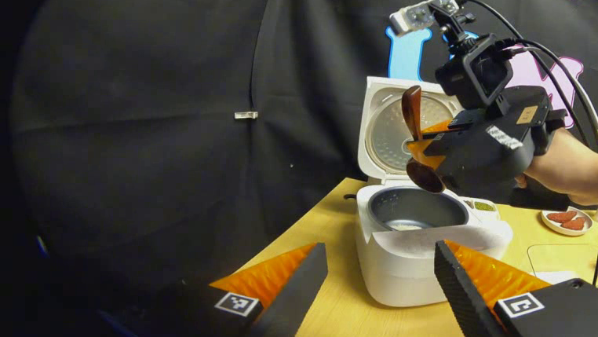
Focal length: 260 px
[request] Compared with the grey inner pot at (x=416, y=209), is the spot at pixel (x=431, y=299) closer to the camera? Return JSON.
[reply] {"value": true}
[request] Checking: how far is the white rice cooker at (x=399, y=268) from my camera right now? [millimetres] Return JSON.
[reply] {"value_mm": 303}
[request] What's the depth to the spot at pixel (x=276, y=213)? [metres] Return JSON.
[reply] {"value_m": 1.130}
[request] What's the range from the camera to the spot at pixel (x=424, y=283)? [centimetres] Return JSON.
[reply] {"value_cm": 30.6}
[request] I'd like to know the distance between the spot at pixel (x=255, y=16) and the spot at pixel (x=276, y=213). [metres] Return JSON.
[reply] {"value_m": 0.938}
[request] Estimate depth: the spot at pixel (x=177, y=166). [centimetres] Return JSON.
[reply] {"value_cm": 78.5}
